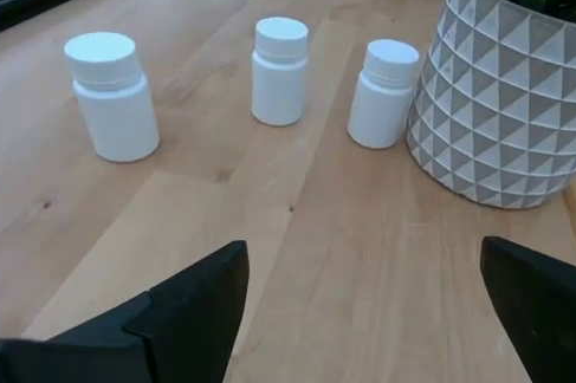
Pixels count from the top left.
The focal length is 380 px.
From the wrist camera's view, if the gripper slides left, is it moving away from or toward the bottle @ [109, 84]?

toward

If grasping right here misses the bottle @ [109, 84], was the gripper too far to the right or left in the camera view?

right

